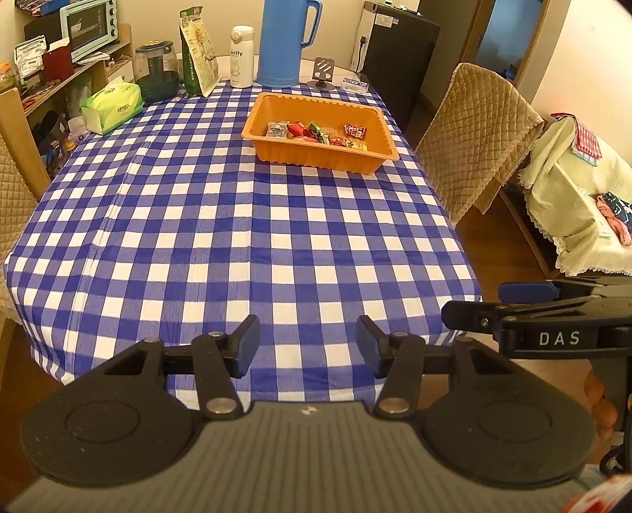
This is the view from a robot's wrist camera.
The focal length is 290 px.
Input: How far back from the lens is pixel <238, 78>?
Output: About 28.0 in from the camera.
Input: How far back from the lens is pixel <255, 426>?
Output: About 2.1 in from the camera.
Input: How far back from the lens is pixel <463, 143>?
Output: About 36.3 in from the camera.
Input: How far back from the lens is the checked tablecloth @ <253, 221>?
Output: About 16.7 in from the camera.
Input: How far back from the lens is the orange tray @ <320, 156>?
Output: About 19.6 in from the camera.
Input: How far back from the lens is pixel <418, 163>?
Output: About 23.6 in from the camera.
